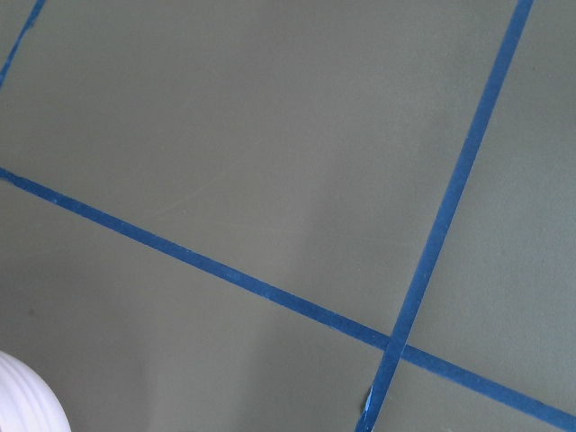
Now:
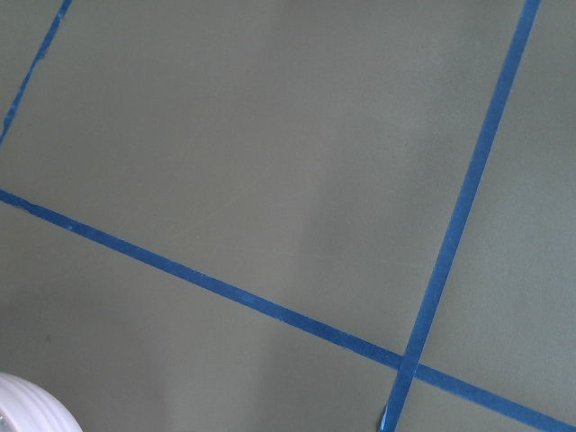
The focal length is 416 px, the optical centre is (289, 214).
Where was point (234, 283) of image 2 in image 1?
[220, 260]
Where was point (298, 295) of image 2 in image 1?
[285, 273]
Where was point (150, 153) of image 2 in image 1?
[138, 126]
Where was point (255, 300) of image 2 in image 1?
[240, 277]
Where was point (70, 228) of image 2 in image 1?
[55, 201]
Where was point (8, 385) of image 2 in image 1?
out of view
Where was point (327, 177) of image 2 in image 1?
[317, 153]
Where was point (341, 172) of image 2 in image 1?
[332, 148]
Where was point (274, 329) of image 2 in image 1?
[260, 307]
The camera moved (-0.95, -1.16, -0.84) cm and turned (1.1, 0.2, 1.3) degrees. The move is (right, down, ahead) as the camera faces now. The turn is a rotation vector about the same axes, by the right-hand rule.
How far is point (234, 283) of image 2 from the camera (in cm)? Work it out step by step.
In image 1: (220, 260)
Lens distortion: small
Corrected for the turn = (220, 260) rotated by (-1.1, -0.2, -1.3) degrees = (219, 270)
Disparity in x = 219 - 234 = -15 px
Pixels from centre = 219 - 289 = -70 px
Depth = (focal length * move right - pixels from centre * move ahead) / disparity = (416 * (-0.95) - (-70) * (-0.84)) / (-15) = (-395.2 - 58.8) / (-15) = -454 / (-15) = 30.3 cm
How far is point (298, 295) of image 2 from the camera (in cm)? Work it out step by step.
In image 1: (285, 273)
Lens distortion: small
Corrected for the turn = (285, 273) rotated by (-1.1, -0.2, -1.3) degrees = (285, 281)
Disparity in y = 281 - 295 = -14 px
Pixels from centre = 281 - 214 = 67 px
Depth = (focal length * move down - pixels from centre * move ahead) / disparity = (416 * (-1.16) - 67 * (-0.84)) / (-14) = (-482.56 - (-56.28)) / (-14) = -426.28 / (-14) = 30.4 cm
